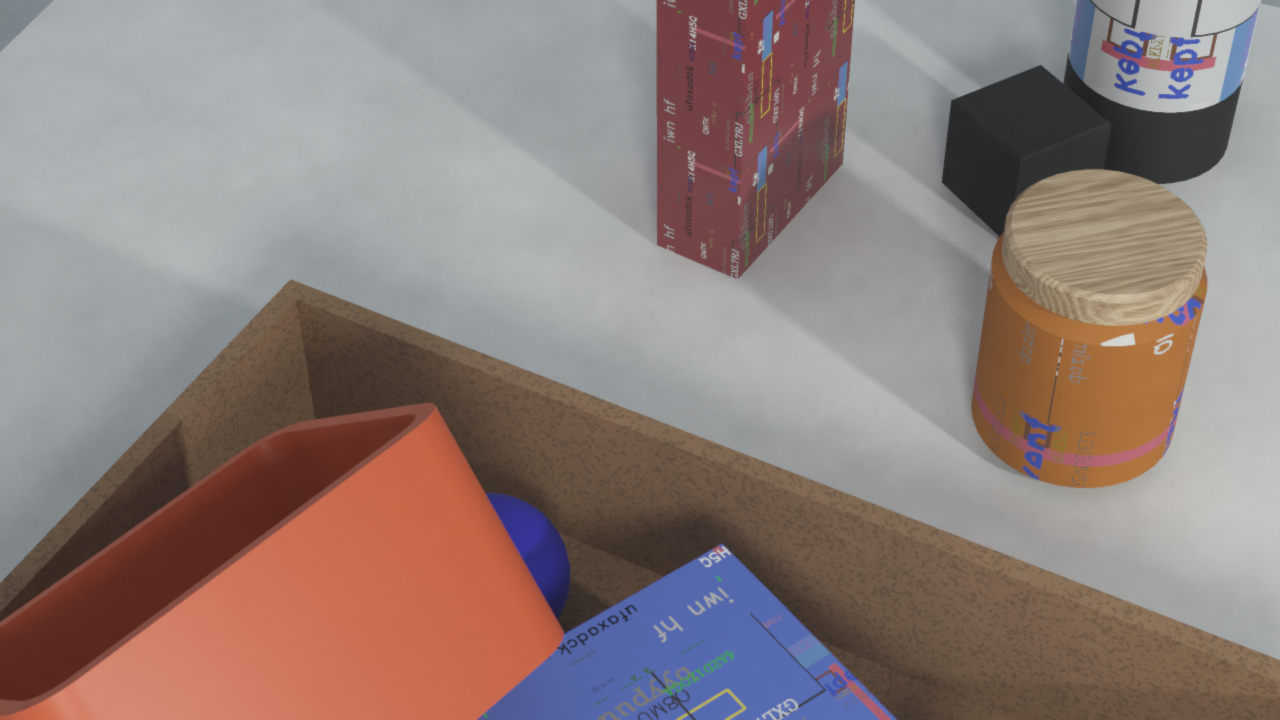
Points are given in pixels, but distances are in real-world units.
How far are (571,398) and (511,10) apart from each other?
1.128 ft

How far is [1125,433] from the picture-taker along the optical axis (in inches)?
32.13

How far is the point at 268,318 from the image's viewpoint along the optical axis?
80.4cm

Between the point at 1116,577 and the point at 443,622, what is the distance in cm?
29.5

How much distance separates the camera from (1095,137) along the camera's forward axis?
92.5 cm

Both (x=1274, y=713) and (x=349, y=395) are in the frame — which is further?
(x=349, y=395)

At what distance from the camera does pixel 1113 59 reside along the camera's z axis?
3.063 ft

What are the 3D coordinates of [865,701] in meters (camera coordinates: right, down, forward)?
(0.069, 0.105, 0.678)

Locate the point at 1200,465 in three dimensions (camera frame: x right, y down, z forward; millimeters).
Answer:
(216, 41, 851)

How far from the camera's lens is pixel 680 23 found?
853mm

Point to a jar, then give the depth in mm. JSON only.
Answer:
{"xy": [1089, 328], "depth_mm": 783}

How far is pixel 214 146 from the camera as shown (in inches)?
39.07

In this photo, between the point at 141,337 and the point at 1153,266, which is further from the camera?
the point at 141,337

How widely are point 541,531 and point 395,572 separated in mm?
144

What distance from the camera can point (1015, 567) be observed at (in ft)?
2.36

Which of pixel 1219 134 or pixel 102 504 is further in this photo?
pixel 1219 134

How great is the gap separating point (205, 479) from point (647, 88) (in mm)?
383

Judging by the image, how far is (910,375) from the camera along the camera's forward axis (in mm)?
887
